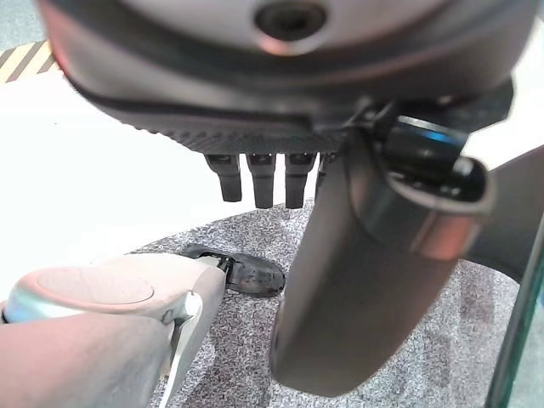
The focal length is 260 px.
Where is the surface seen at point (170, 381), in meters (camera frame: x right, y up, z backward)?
(-0.066, -0.097, -0.149)

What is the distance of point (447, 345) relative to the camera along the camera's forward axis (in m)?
0.491

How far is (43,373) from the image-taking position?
80mm

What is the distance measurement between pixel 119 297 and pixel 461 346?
0.600 metres

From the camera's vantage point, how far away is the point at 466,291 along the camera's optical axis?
519mm

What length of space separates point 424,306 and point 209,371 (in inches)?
18.13

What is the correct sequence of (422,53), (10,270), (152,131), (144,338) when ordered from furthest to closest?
1. (10,270)
2. (144,338)
3. (152,131)
4. (422,53)

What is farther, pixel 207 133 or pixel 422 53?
pixel 207 133

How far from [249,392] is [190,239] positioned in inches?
10.91

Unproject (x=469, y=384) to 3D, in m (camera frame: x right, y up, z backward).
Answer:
(0.353, -0.321, -0.481)

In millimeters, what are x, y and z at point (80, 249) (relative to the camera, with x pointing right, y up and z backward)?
(-351, -59, -440)

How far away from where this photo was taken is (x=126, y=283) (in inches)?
6.33

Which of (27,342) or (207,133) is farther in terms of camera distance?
(27,342)

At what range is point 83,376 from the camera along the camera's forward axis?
0.089 meters

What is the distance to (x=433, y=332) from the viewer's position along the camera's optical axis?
49.2 centimetres

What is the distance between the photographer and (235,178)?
0.154 metres

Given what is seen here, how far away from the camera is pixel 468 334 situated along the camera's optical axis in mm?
501

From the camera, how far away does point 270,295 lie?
0.457 meters

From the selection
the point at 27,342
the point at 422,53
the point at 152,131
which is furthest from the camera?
the point at 27,342

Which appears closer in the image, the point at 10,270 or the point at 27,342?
the point at 27,342

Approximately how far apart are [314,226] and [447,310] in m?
0.569

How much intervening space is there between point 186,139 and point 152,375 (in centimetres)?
13.2
